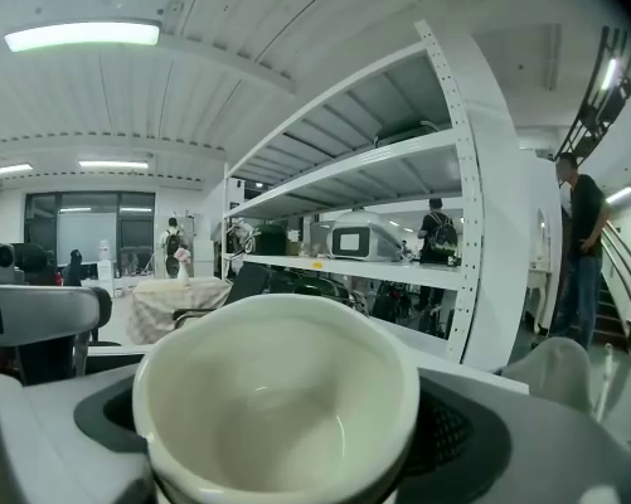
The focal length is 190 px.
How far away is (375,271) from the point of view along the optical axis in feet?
2.169

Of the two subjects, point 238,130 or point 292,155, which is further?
point 238,130

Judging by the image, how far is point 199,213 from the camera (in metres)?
4.111

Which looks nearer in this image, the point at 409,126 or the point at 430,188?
the point at 409,126

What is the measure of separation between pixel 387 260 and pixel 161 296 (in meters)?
1.484

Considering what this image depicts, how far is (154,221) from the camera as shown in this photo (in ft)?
11.492

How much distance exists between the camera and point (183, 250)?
129.7cm

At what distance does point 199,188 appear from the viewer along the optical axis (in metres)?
4.139

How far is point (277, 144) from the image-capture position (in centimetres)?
126.9

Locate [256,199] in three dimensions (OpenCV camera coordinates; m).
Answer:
(-0.411, -0.379, 1.291)

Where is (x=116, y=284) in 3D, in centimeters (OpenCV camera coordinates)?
(-455.4, 62.3, 291.0)

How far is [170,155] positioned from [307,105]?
3.342 meters

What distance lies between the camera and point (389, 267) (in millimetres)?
626

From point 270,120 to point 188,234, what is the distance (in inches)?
125.02

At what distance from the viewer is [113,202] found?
2.961 m

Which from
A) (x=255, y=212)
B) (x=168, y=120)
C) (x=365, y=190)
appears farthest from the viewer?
(x=168, y=120)

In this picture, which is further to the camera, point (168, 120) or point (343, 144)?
point (168, 120)

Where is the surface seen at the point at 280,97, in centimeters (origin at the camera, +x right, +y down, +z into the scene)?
(-33.1, -175.5, 184.0)

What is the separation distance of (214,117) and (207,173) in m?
2.013

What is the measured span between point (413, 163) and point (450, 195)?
43.1 cm

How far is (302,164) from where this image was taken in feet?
5.385

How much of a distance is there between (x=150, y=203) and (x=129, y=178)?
2.671 ft

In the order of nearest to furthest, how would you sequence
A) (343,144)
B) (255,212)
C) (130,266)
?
(343,144), (255,212), (130,266)
